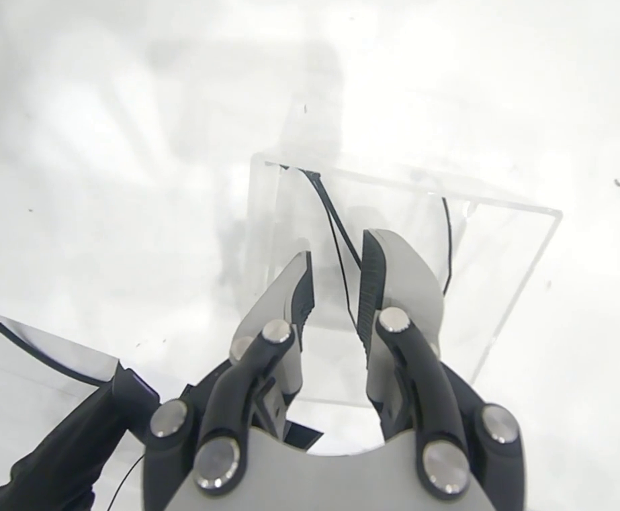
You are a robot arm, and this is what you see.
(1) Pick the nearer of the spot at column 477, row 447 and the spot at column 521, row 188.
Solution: the spot at column 477, row 447
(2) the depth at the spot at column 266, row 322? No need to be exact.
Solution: 0.09 metres
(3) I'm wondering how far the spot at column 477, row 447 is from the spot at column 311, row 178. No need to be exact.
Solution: 0.10 metres
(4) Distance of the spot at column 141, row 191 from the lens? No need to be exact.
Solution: 0.13 metres
